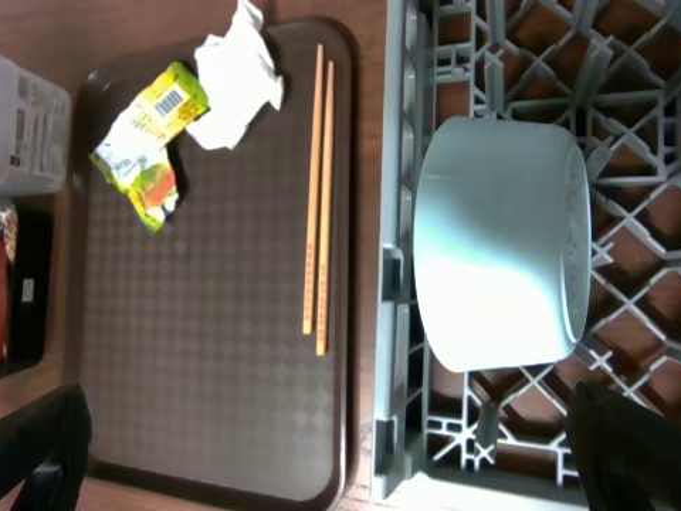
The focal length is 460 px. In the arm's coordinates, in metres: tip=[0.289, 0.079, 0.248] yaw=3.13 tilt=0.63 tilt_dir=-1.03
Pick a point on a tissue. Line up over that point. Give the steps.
Tissue: at (234, 66)
Where the gripper would land: (460, 333)
Offset right in the picture ≈ -0.180 m
Offset up in the picture ≈ 0.222 m
Picture right, in the arm's axes = (cos(yaw), sin(yaw)) = (cos(3.13), sin(3.13)) = (-1.000, 0.012)
Picture up, in the arm's axes = (-sin(yaw), cos(yaw)) = (-0.012, -1.000)
Move = offset right · picture right + offset up · picture up = -0.180 · (-1.000, 0.012) + 0.222 · (-0.012, -1.000) = (0.177, -0.224) m
Goal = tip + move = (0.289, 0.079) + (0.177, -0.224) = (0.466, -0.145) m
Distance to move = √(0.177² + (-0.224)²) = 0.285 m
Lined up already (within 0.02 m)? 0.285 ≥ 0.02, so no
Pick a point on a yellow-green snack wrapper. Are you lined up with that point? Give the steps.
Yellow-green snack wrapper: at (169, 105)
Where the gripper would land: (460, 333)
Offset right in the picture ≈ -0.250 m
Offset up in the picture ≈ 0.199 m
Picture right, in the arm's axes = (cos(yaw), sin(yaw)) = (cos(3.13), sin(3.13)) = (-1.000, 0.012)
Picture up, in the arm's axes = (-sin(yaw), cos(yaw)) = (-0.012, -1.000)
Move = offset right · picture right + offset up · picture up = -0.250 · (-1.000, 0.012) + 0.199 · (-0.012, -1.000) = (0.248, -0.202) m
Goal = tip + move = (0.289, 0.079) + (0.248, -0.202) = (0.537, -0.123) m
Distance to move = √(0.248² + (-0.202)²) = 0.320 m
Lined up (within 0.02 m)? 0.320 ≥ 0.02, so no
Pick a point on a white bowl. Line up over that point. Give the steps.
White bowl: at (502, 190)
Where the gripper would land: (460, 333)
Offset right in the picture ≈ 0.033 m
Offset up in the picture ≈ 0.063 m
Picture right, in the arm's axes = (cos(yaw), sin(yaw)) = (cos(3.13), sin(3.13)) = (-1.000, 0.012)
Picture up, in the arm's axes = (-sin(yaw), cos(yaw)) = (-0.012, -1.000)
Move = offset right · picture right + offset up · picture up = 0.033 · (-1.000, 0.012) + 0.063 · (-0.012, -1.000) = (-0.034, -0.063) m
Goal = tip + move = (0.289, 0.079) + (-0.034, -0.063) = (0.255, 0.016) m
Distance to move = √((-0.034)² + (-0.063)²) = 0.072 m
Lined up already (within 0.02 m)? 0.072 ≥ 0.02, so no
